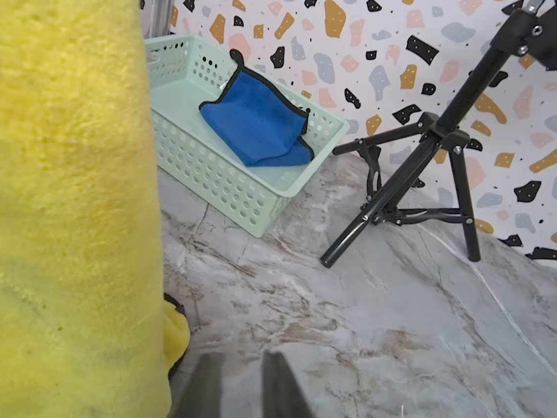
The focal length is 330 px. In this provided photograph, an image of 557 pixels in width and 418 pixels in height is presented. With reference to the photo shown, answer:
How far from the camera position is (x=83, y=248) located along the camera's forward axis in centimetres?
9.2

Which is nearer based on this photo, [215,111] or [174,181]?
[174,181]

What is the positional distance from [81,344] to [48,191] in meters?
0.060

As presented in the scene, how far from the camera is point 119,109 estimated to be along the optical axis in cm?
8.1

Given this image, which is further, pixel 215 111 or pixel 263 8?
pixel 263 8

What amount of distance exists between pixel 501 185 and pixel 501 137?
8.3 cm

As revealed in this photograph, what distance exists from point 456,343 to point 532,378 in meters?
0.091

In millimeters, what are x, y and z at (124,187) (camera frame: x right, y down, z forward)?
(-45, -6, 91)

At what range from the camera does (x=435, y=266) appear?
507 mm

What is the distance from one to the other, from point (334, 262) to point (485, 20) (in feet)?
1.377

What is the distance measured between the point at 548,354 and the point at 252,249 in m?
0.391

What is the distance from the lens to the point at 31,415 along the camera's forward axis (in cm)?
13.4

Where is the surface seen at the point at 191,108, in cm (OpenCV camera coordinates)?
(-15.5, -16.5, 55.8)

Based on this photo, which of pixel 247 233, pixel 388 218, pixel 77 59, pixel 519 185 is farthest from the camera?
pixel 519 185

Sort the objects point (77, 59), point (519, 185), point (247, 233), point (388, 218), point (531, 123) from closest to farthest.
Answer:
point (77, 59)
point (247, 233)
point (388, 218)
point (531, 123)
point (519, 185)

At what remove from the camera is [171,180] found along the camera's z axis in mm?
423

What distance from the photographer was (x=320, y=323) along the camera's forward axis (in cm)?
36.5

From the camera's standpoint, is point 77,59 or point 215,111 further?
point 215,111

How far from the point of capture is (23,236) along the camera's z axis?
0.279 ft

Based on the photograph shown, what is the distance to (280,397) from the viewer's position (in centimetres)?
8.4

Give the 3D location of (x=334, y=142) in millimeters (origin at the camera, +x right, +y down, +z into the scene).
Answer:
(76, -89, 477)

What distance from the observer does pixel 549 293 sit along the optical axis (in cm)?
56.7

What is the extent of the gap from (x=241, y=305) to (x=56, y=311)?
24.9cm
